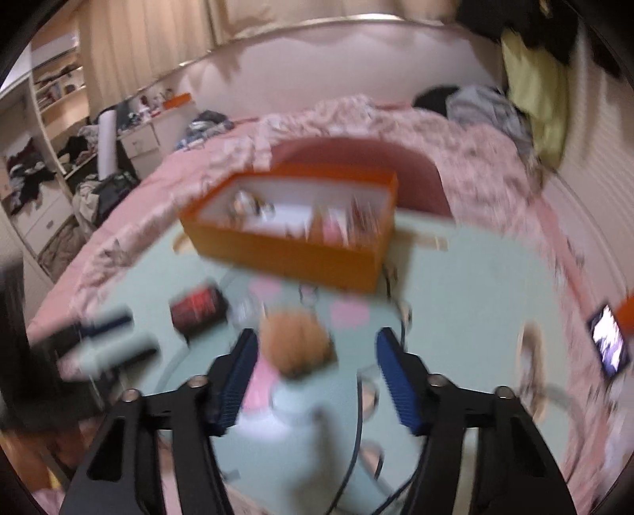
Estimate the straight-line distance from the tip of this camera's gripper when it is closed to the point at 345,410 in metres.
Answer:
0.075

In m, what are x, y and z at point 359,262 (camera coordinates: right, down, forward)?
(0.036, -0.006, 0.199)

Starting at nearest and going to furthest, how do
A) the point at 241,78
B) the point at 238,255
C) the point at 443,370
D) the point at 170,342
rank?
the point at 443,370 → the point at 170,342 → the point at 238,255 → the point at 241,78

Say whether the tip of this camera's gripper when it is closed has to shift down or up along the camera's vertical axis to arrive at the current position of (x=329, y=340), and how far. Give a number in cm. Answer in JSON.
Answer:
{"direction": "down", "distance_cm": 2.4}

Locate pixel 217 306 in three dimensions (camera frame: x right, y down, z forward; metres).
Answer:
(-0.094, 0.035, 0.217)

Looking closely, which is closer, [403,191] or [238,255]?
[238,255]

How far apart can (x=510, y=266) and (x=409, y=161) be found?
20.4 centimetres

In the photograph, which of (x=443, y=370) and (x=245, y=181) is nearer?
(x=443, y=370)

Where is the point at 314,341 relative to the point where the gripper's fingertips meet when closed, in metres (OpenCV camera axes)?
(-0.003, 0.018, 0.051)

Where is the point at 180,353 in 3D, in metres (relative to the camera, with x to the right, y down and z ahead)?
(-0.134, 0.083, 0.203)

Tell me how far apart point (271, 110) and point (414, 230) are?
1.342 m

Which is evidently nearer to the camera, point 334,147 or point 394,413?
point 394,413

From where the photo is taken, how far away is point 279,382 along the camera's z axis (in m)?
0.179

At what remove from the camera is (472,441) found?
0.118 metres

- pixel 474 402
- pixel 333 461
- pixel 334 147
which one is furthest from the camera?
pixel 334 147

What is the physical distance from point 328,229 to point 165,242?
0.898 feet

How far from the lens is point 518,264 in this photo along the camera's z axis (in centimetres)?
22.1

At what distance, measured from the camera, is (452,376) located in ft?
0.523

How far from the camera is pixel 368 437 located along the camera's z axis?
140 millimetres

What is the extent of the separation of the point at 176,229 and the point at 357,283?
0.329 m

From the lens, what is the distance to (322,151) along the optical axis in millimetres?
348

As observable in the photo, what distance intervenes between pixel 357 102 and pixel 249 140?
43.5 centimetres

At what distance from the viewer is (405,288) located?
228 millimetres

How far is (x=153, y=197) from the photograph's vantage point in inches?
31.79

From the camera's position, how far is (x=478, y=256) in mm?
240

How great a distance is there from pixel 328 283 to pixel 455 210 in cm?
35.6

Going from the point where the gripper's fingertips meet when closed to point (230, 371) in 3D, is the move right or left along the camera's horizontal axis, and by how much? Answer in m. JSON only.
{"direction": "left", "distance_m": 0.032}
